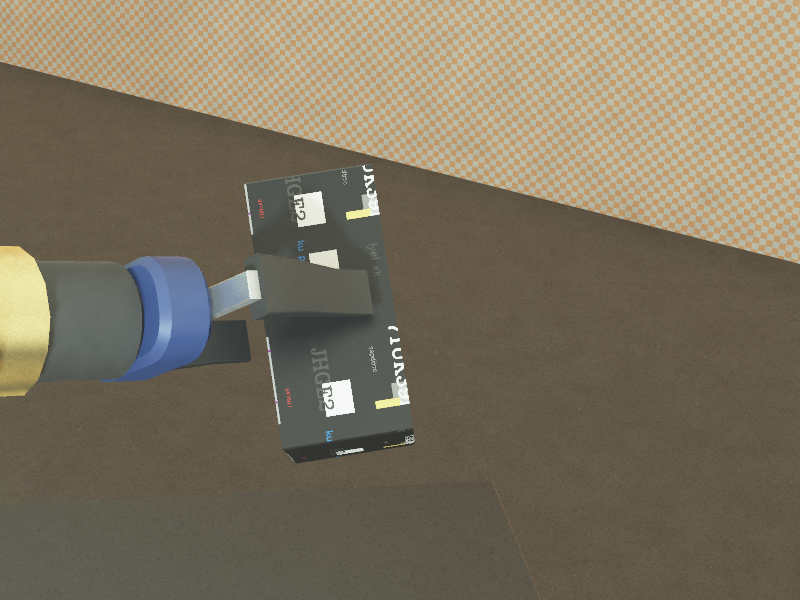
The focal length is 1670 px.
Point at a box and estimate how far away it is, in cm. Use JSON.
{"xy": [332, 356], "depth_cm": 76.9}
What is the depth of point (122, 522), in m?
1.23
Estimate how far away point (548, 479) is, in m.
2.47
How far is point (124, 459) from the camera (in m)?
2.45
